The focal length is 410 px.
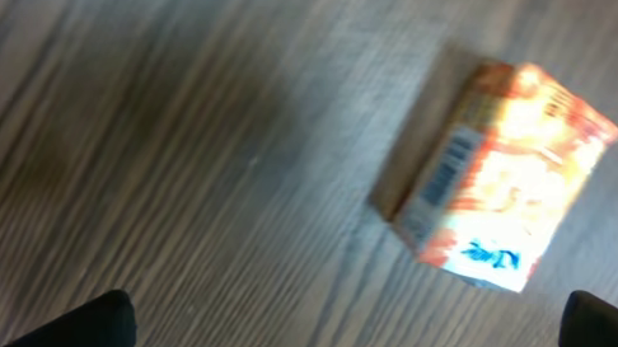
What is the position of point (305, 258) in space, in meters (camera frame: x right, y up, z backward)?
(-0.001, -0.032, -0.157)

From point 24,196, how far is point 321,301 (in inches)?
4.18

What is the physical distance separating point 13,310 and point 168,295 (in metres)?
0.05

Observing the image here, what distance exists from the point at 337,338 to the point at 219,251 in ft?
0.22

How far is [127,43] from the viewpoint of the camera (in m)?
0.12

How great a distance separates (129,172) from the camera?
13.1 cm

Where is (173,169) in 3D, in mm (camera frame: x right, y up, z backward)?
(-43, 1, -134)

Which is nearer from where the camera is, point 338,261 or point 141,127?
point 141,127

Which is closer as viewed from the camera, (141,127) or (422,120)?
(141,127)

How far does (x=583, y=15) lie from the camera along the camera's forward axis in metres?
0.15

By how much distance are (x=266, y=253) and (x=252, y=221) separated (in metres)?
0.01

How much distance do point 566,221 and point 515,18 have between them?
0.10m

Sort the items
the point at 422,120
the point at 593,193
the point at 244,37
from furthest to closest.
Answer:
1. the point at 593,193
2. the point at 422,120
3. the point at 244,37

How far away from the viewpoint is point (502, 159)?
12.9cm

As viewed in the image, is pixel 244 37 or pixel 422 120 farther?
pixel 422 120

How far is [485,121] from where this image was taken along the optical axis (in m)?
0.13

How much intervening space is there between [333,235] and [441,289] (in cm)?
6.1

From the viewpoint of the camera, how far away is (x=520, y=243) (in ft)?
0.47

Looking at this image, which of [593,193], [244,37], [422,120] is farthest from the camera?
[593,193]

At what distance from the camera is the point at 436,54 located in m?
0.14

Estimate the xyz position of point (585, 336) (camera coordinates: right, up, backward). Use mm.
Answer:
(57, -34, -81)

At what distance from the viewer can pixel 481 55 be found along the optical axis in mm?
144

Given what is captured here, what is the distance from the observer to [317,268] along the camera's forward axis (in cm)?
16.0
